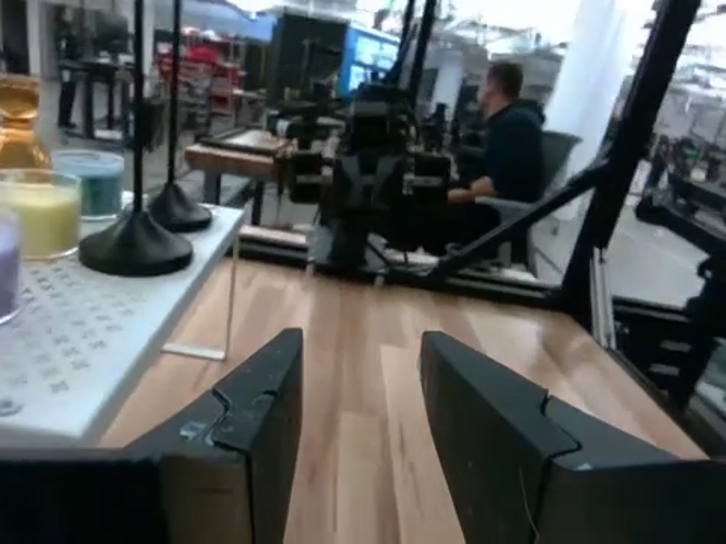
Of the pair the point at <244, 393> and the point at <368, 348>, the one farther out is the point at <368, 348>.
Comparing how far the point at <586, 242> and the point at <315, 363> are from the camera, the farther is the point at <586, 242>.
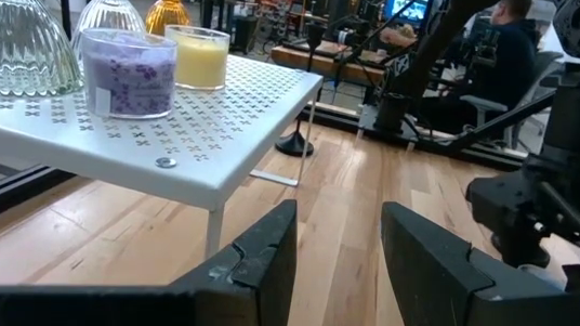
Of the pair the point at <401, 51> and the point at <534, 161>, the one farther out is the point at <401, 51>.
Comparing how far the point at <459, 292> and the point at <171, 207> are from the camera, the farther is the point at <171, 207>.
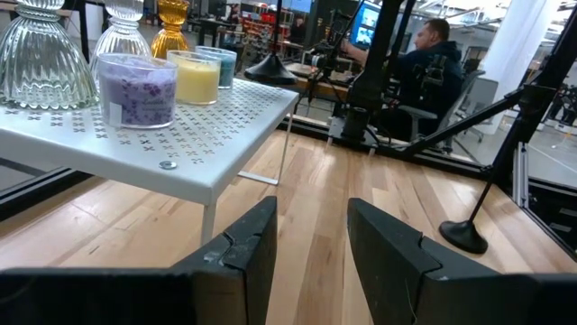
Of the pair the point at <270, 108> and the point at <288, 153>, the one farther out is the point at <288, 153>.
Comparing how far the point at <96, 98> and the point at <206, 205> are from the camera, the farther is the point at <96, 98>.
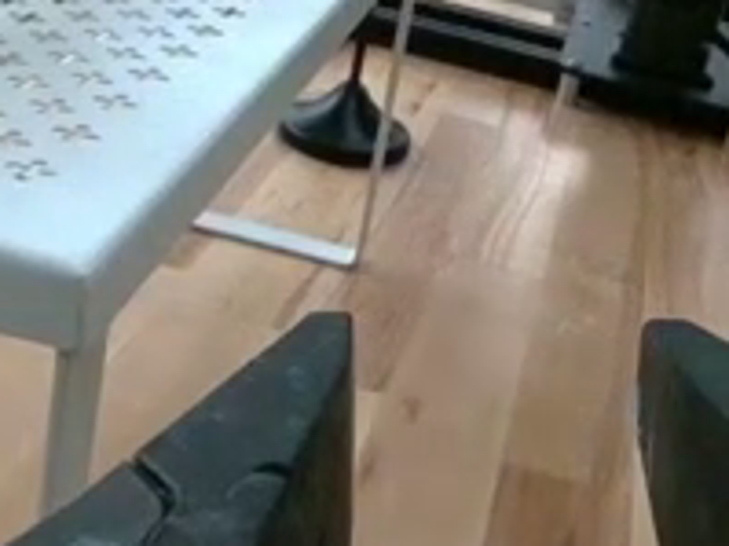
Of the pair the point at <525, 492> and the point at <53, 122>, the one farther out is the point at <525, 492>.
Comparing how far the point at <525, 371> and the point at <606, 104> are from the camera, the farther is the point at <606, 104>.
